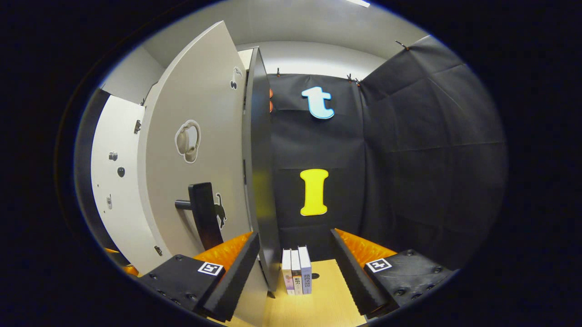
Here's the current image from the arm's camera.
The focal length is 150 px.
| lens-to-spot at (343,107) distance | 32.8 inches |
| d(the spot at (264,87), the spot at (361,205)) | 35.9 inches |
| distance camera to the spot at (294,71) | 33.2 inches |
| range to the spot at (264,87) | 18.7 inches |
| the spot at (219,250) to the spot at (294,71) dist | 45.8 inches |
| viewer distance to the spot at (395,205) | 23.2 inches |
